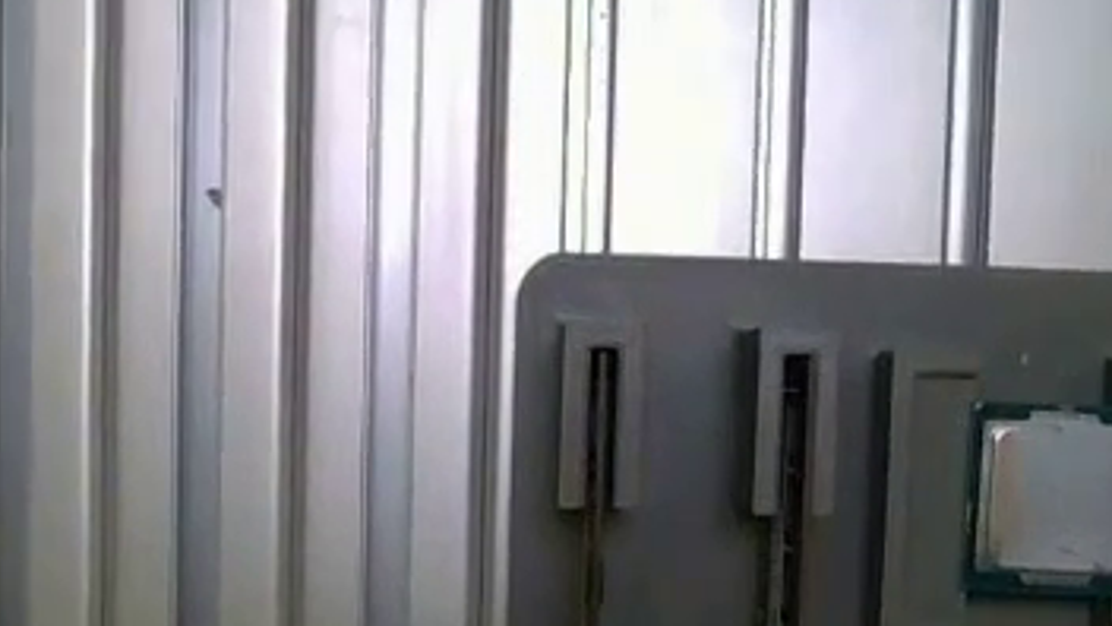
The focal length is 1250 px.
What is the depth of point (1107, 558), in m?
0.241
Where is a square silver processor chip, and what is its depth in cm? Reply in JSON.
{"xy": [1063, 482], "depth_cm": 24.0}
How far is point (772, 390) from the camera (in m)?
0.230
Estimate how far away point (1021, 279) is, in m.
0.250
